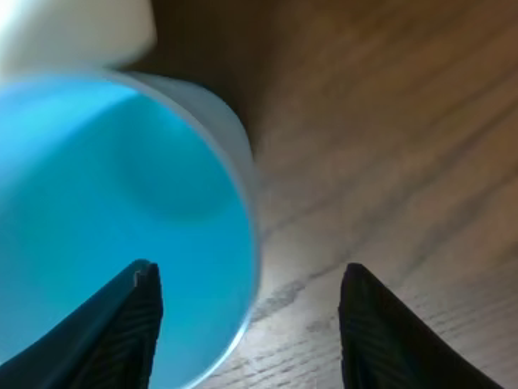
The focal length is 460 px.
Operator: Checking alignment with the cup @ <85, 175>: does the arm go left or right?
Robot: left
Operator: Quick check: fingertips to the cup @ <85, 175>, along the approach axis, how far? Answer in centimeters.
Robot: 6.3 cm
